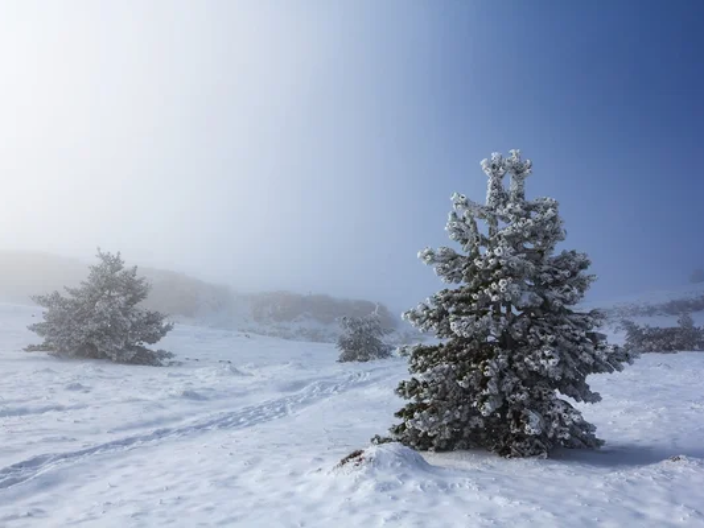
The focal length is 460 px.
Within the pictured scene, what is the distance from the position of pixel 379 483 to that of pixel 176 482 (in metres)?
3.37

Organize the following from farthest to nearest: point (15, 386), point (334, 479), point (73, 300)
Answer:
1. point (73, 300)
2. point (15, 386)
3. point (334, 479)

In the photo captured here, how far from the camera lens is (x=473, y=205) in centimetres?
905

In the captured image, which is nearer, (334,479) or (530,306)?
(334,479)

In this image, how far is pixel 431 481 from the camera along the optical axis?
653cm

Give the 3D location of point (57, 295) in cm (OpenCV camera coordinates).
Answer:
(-1393, 147, 2127)

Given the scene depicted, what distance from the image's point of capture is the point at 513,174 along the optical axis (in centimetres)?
947

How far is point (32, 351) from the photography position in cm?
2088

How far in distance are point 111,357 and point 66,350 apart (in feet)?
6.51

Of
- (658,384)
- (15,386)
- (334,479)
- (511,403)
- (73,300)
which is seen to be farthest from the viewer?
(73,300)

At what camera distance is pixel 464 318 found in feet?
28.0

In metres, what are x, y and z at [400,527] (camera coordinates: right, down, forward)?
(0.54, 2.91, 5.08)

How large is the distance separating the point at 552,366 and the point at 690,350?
34472 mm

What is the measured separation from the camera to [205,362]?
993 inches

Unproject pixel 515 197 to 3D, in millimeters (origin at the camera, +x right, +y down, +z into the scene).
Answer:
(3274, -1334, 9284)

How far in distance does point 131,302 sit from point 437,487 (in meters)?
19.7

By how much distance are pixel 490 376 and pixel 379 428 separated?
4.85 m

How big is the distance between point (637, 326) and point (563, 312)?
114 ft

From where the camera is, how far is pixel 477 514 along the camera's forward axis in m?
5.48

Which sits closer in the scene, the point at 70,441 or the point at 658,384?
the point at 70,441

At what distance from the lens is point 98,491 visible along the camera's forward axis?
692cm

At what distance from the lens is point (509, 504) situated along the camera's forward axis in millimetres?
5769

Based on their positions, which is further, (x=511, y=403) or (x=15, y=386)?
(x=15, y=386)
